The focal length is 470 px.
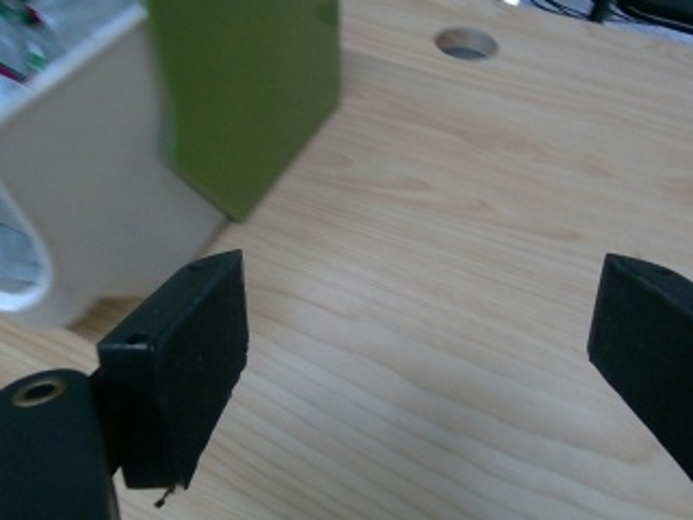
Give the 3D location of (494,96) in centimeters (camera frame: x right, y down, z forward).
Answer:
(10.2, -11.2, 31.7)

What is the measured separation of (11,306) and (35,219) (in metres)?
0.035

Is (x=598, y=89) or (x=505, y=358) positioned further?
(x=598, y=89)

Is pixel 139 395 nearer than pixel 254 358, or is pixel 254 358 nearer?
pixel 139 395

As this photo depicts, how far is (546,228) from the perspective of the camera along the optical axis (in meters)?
0.245

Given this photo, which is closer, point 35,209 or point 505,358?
point 35,209

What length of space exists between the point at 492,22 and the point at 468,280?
263 millimetres

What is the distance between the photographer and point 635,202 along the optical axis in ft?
0.843

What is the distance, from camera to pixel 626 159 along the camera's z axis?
0.279 metres

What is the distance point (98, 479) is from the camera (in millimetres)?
49

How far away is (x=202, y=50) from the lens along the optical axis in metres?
0.172

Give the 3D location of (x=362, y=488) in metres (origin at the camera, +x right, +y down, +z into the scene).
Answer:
(0.006, 0.083, 0.170)

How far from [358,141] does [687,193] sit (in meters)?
0.196

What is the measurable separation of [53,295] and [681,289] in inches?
6.79

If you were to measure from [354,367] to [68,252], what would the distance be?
11.3 cm

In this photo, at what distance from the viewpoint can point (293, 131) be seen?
261mm

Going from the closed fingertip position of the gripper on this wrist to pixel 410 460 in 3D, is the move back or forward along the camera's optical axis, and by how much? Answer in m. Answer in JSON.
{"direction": "forward", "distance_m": 0.064}

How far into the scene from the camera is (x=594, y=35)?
367 mm

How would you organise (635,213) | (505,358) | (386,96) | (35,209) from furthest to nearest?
(386,96)
(635,213)
(505,358)
(35,209)

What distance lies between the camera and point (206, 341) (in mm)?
78

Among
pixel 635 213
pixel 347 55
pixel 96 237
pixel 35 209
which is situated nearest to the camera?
pixel 35 209

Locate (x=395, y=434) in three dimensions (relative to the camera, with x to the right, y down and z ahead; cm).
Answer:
(1.9, 6.8, 18.2)

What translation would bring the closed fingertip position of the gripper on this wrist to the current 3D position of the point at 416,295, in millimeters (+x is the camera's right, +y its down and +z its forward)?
(18, 10, 108)

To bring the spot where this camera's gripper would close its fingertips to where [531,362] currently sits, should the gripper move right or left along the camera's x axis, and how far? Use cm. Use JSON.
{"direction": "right", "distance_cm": 6.5}

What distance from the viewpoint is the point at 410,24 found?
0.374 metres

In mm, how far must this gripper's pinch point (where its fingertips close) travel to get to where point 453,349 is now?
102

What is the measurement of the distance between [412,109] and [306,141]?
78 mm
